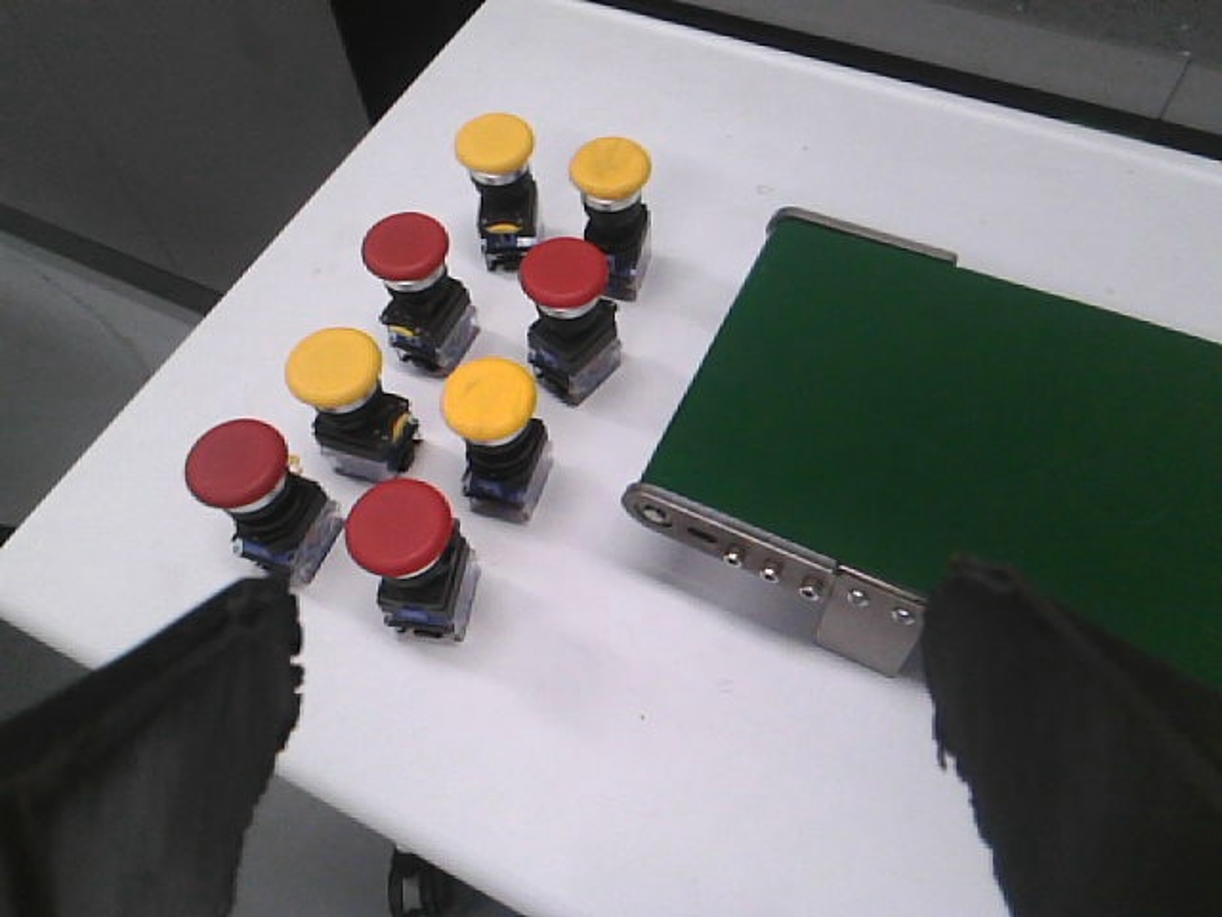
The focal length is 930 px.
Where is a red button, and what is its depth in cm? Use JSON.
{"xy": [401, 526], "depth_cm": 33.5}
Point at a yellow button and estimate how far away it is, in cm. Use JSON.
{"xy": [333, 367], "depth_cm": 37.3}
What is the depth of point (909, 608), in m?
0.320
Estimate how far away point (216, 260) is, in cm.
128.5
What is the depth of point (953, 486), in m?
0.338
